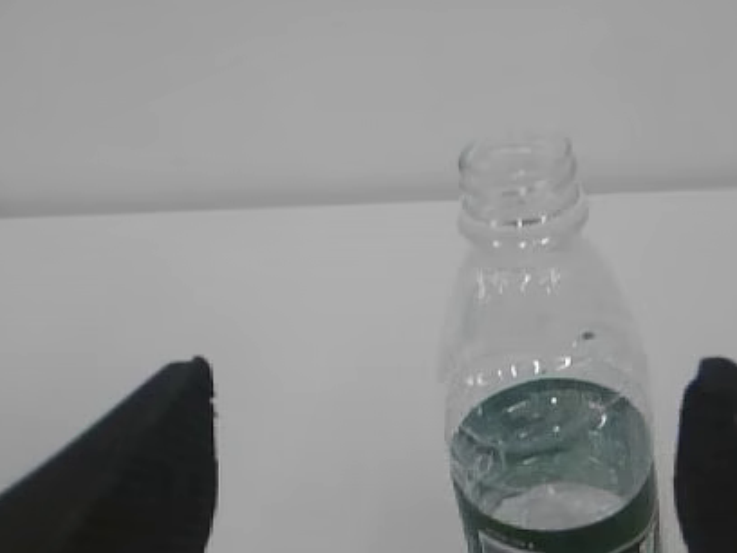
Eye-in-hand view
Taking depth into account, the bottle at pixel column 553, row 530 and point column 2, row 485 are 11.3 inches apart.
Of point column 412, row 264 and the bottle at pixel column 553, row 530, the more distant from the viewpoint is point column 412, row 264.
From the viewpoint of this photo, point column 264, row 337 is 19.3 inches away.
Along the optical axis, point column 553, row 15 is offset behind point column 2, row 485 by 3.1 inches.
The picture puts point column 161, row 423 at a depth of 4.0 inches.
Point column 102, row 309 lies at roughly 21.5 inches from the camera.
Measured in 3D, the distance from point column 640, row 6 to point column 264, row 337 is 11.2 inches.
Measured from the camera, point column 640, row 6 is 19.4 inches away.
